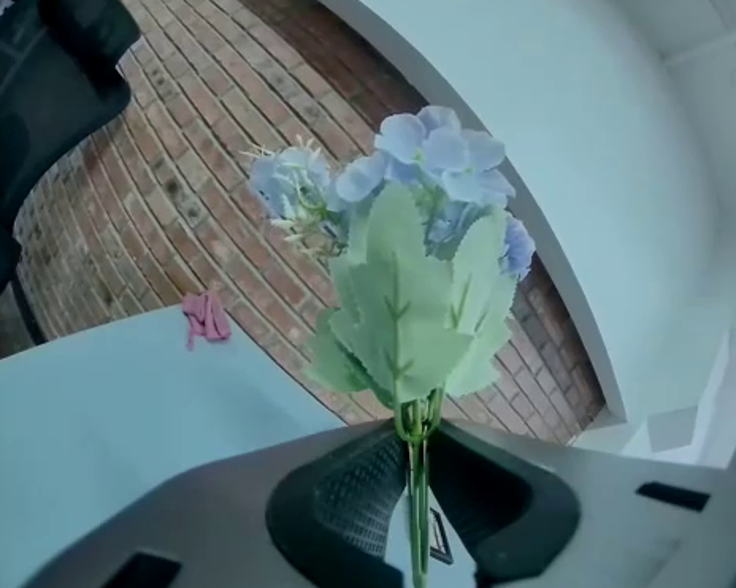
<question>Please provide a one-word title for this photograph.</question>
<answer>Bouquet</answer>
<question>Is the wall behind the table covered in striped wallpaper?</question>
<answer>No, it is brick.</answer>
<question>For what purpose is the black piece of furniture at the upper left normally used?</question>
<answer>Sitting</answer>
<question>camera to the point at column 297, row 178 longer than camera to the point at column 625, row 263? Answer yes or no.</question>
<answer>No</answer>
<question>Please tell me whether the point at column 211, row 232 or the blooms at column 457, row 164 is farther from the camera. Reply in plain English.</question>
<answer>The point at column 211, row 232 is further.</answer>
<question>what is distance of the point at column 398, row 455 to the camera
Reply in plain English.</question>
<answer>Around 0.090 meters.</answer>
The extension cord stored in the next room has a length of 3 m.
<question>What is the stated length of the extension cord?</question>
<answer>3 m</answer>
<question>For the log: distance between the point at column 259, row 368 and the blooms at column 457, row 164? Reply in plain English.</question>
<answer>I'd say 0.514 meters.</answer>
